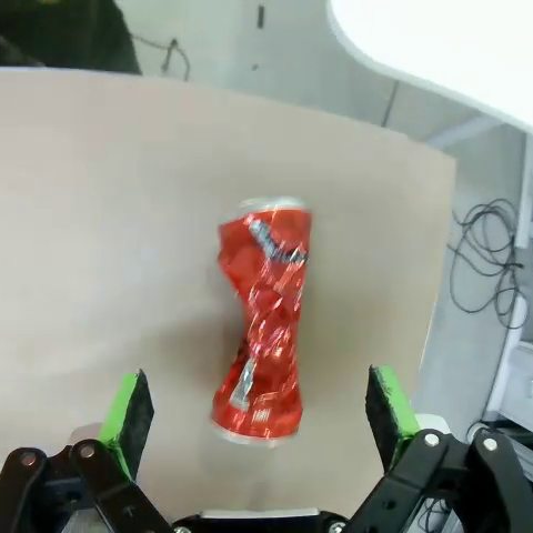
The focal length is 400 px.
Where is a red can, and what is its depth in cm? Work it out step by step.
Pixel: (265, 322)
Edge pixels: (254, 438), (266, 206)
Apparent size = sqrt((266 - 254)**2 + (438 - 206)**2) = 232 px
Physical size ~ 11.9 cm
Distance from the camera = focal length * physical size / apparent size = 400 * 11.9 / 232 = 20.5 cm
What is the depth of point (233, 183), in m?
0.24
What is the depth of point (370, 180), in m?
0.25
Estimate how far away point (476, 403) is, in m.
1.24
